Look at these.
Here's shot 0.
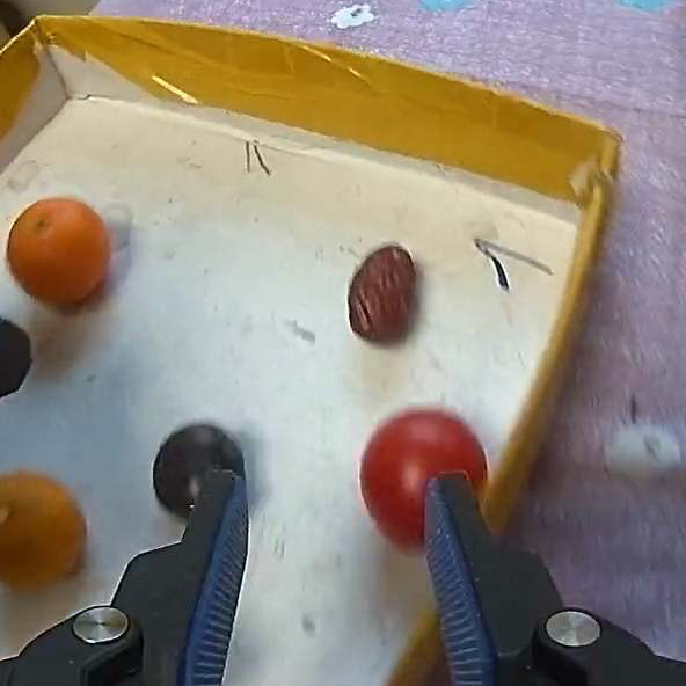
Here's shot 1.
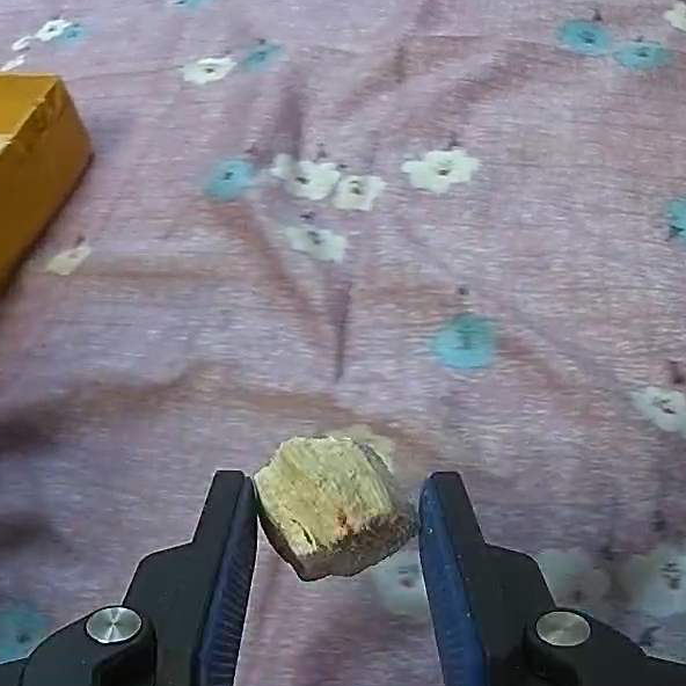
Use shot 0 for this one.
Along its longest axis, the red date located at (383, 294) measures 2.7 centimetres.
